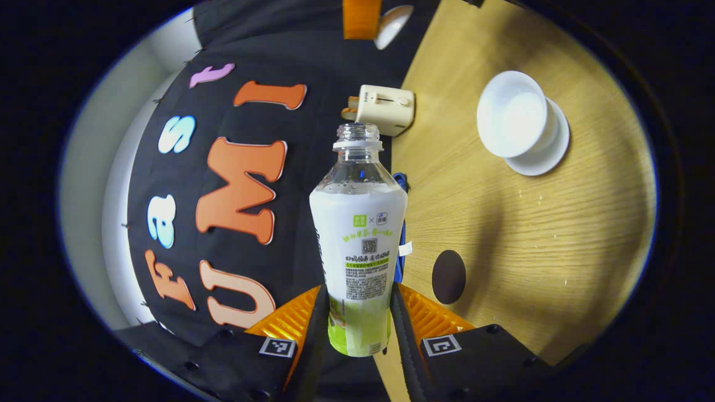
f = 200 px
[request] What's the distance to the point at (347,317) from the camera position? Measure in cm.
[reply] 10.9 cm or so.
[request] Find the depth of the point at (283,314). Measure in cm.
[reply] I'd say 9.1 cm.
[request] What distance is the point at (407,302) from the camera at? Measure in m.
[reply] Estimated at 0.107 m.
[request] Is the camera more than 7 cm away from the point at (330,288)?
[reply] yes
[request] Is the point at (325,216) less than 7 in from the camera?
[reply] yes
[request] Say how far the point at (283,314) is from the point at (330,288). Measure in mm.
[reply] roughly 35 mm
